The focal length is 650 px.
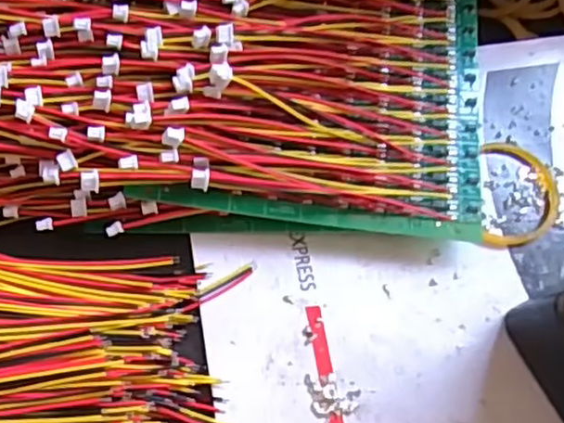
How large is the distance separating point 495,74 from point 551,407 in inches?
3.98

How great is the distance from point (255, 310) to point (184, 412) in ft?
0.112

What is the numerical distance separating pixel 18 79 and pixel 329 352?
115 mm

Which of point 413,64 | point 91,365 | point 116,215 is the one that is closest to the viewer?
point 91,365

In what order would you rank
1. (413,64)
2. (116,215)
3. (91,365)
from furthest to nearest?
(413,64)
(116,215)
(91,365)

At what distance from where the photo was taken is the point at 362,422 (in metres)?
0.176

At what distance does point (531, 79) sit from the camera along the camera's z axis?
220 mm

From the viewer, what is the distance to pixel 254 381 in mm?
176

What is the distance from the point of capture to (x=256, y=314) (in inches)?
7.21

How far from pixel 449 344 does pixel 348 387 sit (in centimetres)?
3.1

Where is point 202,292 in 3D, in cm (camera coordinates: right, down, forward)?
(-2.3, 2.3, 18.3)

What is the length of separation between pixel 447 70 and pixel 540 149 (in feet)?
0.121

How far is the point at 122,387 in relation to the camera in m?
0.160

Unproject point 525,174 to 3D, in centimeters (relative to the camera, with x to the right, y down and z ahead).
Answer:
(7.1, -1.1, 20.9)

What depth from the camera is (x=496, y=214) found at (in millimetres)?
203

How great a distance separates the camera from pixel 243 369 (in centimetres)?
17.7

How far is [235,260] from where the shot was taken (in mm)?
188

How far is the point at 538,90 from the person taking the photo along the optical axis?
0.219 metres

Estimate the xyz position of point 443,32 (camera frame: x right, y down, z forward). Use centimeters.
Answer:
(4.9, -5.5, 21.3)

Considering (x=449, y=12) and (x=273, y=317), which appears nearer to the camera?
(x=273, y=317)

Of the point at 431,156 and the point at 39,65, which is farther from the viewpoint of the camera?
the point at 431,156

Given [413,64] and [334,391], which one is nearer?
[334,391]
